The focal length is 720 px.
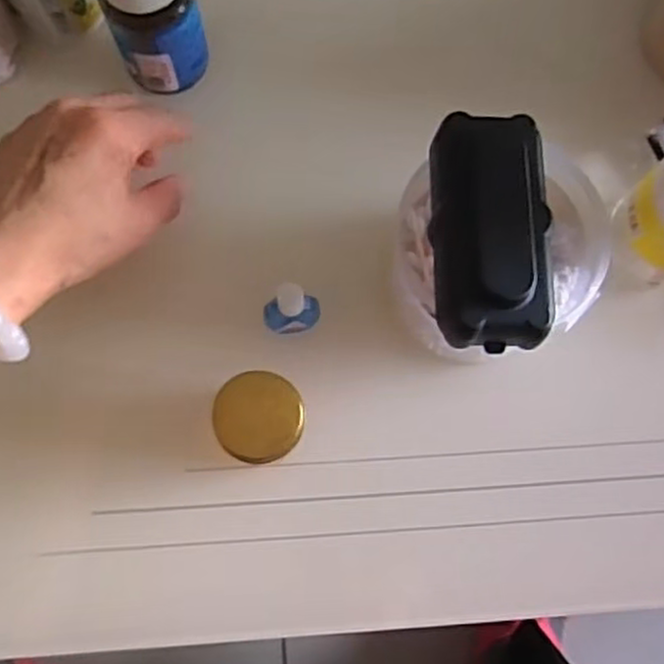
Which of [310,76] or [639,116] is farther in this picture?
[310,76]

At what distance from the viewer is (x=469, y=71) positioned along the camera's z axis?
20.73 inches

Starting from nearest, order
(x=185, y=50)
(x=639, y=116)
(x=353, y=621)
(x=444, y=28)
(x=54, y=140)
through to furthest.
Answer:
(x=54, y=140), (x=185, y=50), (x=639, y=116), (x=444, y=28), (x=353, y=621)

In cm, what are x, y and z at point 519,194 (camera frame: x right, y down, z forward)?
(8.3, -6.0, 31.5)

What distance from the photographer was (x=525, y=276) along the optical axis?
0.993 feet

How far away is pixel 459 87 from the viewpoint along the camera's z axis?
53.1cm

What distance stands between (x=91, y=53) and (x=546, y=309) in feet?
1.008

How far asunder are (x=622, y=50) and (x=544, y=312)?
0.252 m

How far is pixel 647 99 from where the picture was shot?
45.1cm

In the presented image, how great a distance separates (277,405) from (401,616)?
54.0 cm

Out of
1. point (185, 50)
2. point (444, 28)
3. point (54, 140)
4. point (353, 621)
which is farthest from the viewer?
point (353, 621)

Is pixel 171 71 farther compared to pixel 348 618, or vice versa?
pixel 348 618

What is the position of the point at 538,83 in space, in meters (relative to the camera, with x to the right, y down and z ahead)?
(0.144, -0.171, 0.503)

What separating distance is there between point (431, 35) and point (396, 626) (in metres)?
0.592

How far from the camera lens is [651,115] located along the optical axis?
0.448 meters

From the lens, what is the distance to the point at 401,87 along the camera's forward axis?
0.552m

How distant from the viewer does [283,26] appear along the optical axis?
52.0 cm

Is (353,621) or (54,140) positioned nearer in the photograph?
(54,140)

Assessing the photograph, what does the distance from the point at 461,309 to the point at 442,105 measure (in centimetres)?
28.4

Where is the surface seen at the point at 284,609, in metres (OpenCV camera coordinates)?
(-0.050, 0.299, 0.760)

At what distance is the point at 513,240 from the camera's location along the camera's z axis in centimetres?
30.8

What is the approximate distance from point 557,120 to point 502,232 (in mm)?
231

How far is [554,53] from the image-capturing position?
1.621 ft
